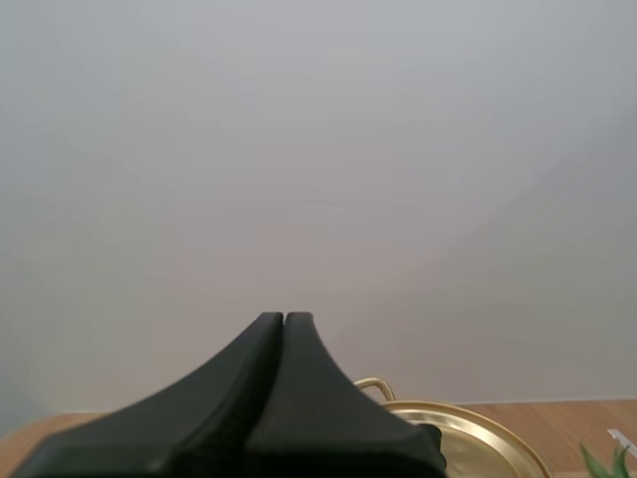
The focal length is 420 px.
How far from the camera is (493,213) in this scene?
1.497 feet

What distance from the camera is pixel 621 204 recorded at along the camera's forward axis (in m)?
0.450

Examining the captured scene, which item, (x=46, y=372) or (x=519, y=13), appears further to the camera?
(x=46, y=372)

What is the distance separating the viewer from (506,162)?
44.5 cm

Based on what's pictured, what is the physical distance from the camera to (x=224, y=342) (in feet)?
1.623

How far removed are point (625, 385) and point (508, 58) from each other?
16.25 inches

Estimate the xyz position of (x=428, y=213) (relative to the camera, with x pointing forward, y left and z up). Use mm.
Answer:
(458, -122, 29)

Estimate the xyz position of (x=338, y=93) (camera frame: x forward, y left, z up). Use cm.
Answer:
(43.3, -2.1, 15.3)

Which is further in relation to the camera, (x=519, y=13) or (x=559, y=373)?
(x=559, y=373)

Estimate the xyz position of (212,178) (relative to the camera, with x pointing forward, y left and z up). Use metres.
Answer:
(0.455, 0.115, 0.066)

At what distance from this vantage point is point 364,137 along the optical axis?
0.443 metres

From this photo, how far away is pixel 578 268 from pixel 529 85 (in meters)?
0.215

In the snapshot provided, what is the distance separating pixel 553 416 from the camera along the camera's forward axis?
465mm

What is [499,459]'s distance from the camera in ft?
0.998

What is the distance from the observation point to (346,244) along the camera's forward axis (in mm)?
468

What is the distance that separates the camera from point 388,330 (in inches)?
19.15

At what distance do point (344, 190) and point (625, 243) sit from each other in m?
0.327

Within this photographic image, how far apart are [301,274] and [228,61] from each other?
240 mm

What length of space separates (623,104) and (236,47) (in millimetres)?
415

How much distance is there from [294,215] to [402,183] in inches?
4.87
